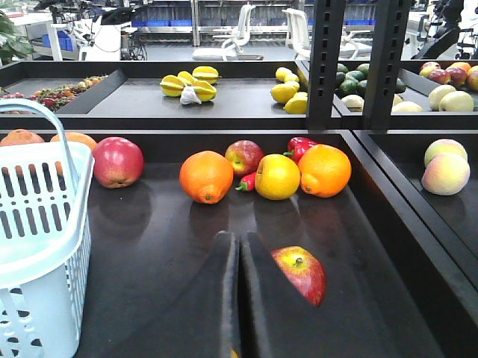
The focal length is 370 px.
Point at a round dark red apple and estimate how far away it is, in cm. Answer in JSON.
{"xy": [299, 275], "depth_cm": 39.7}
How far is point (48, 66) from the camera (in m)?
1.497
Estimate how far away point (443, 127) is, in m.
0.898
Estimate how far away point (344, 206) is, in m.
0.654
